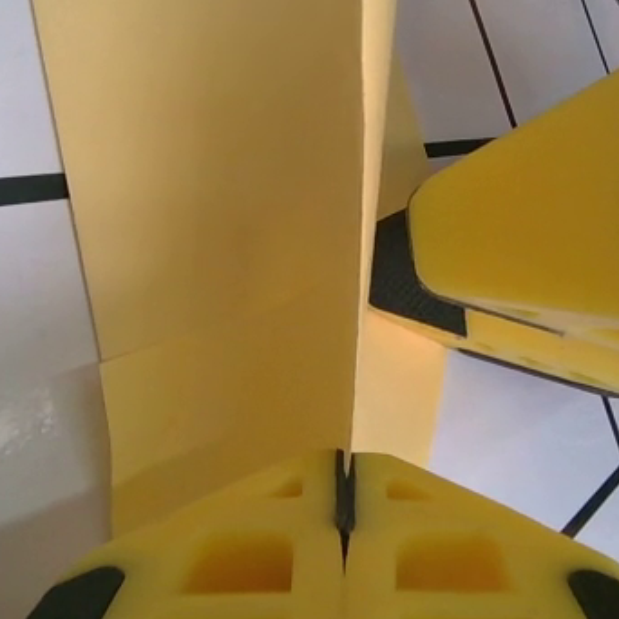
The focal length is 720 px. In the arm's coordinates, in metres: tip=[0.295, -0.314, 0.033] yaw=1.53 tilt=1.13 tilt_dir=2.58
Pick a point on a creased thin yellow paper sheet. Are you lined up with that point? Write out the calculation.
Creased thin yellow paper sheet: pixel (216, 11)
Spot straight below the gripper: (228, 500)
Offset right in the image ≈ -0.013 m
Offset up in the image ≈ 0.085 m
Image right, in the arm's axes = (cos(yaw), sin(yaw)) = (cos(1.53), sin(1.53)) = (0.041, 0.999)
Image up, in the arm's axes = (-sin(yaw), cos(yaw)) = (-0.999, 0.041)
Move = offset right * image right + offset up * image up = -0.013 * (0.041, 0.999) + 0.085 * (-0.999, 0.041) = (-0.085, -0.010) m
Goal = tip + move = (0.295, -0.314) + (-0.085, -0.010) = (0.210, -0.324) m
Distance to move = sqrt((-0.085)^2 + (-0.010)^2) = 0.086 m
Lined up (within 0.02 m)? 0.086 >= 0.02, so no
